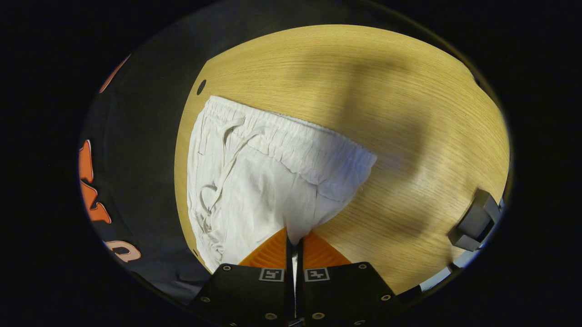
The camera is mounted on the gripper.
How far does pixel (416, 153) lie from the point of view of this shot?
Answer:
81 mm
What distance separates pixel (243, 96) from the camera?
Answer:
185 mm
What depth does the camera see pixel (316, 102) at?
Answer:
125 mm
